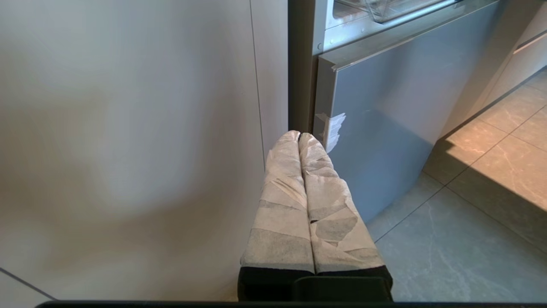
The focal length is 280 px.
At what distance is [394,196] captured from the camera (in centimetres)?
108.5

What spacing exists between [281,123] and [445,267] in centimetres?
84.6

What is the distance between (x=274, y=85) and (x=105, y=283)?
0.467 m

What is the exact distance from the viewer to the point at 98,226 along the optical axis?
1.380ft

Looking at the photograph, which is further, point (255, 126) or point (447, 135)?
point (447, 135)

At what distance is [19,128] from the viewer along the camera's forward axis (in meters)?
0.291

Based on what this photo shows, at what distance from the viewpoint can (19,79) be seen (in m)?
0.269

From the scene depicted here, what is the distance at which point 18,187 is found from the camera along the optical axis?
0.323m

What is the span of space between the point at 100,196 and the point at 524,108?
2020mm

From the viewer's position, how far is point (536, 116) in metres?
1.470

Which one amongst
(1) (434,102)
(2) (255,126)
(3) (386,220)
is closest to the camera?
(2) (255,126)

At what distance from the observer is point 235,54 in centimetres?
40.1

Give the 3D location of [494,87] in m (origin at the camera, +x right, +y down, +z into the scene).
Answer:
(1.054, -0.341, 1.303)

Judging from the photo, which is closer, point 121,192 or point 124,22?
point 124,22

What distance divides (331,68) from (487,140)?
1.351m

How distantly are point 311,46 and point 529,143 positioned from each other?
1.486 metres

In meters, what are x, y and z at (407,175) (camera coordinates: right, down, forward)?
(0.490, 0.059, 1.007)

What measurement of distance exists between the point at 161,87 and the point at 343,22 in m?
0.326

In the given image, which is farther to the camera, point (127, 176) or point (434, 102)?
point (434, 102)

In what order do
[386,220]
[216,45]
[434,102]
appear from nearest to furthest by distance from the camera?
[216,45]
[434,102]
[386,220]

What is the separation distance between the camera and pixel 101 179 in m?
0.380

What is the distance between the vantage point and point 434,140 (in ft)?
3.189

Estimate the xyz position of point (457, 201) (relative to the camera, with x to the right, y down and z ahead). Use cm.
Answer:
(77.2, 17.7, 114.5)
